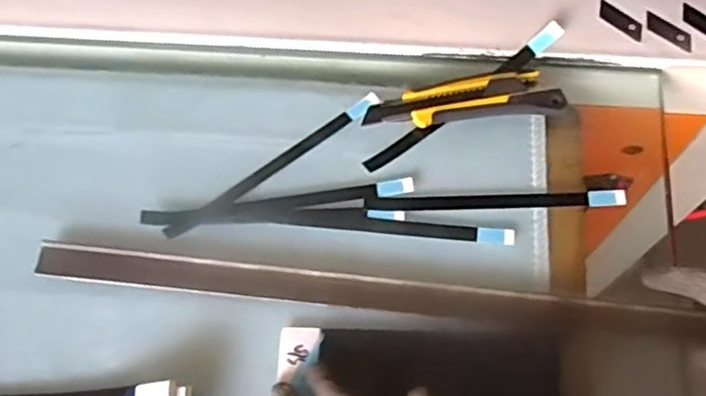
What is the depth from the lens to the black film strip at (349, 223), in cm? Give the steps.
Opposite edges: (141, 214), (515, 230)
Physical size across the line of sight ≈ 29.5 cm
Size in the image = √((515 - 141)² + (230 - 214)²) = 374 px
Focal length ≈ 650 px
Distance from the camera = focal length · physical size / size in the image = 650 · 29.5 / 374 = 51.3 cm
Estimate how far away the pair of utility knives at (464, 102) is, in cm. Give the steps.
Opposite edges: (364, 115), (561, 90)
Physical size across the line of sight ≈ 16.5 cm
Size in the image = √((561 - 364)² + (115 - 90)²) = 199 px
Distance from the camera = focal length · physical size / size in the image = 650 · 16.5 / 199 = 53.9 cm
